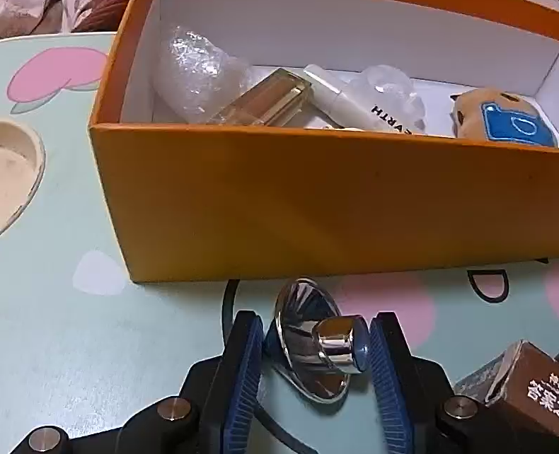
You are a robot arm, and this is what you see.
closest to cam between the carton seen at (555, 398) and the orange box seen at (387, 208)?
carton
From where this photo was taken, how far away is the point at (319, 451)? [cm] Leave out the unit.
11.3
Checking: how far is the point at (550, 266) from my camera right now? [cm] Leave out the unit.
16.4
